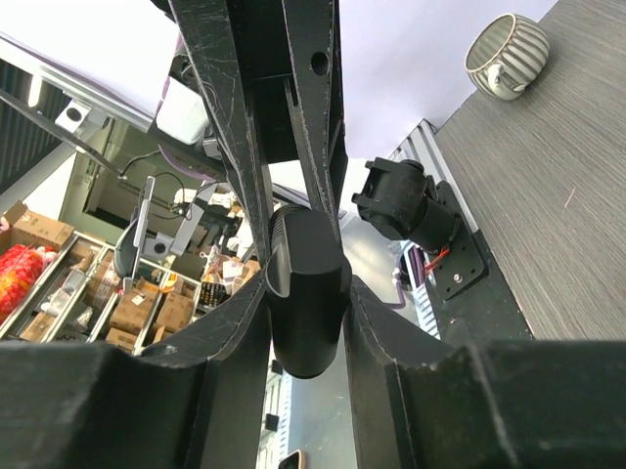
width of the black nozzle fitting at 307,273?
A: 50 millimetres
B: 24 millimetres
C: 35 millimetres
Answer: B
Quick one: depth of the black nozzle fitting at 307,273?
A: 175 millimetres
B: 99 millimetres
Answer: B
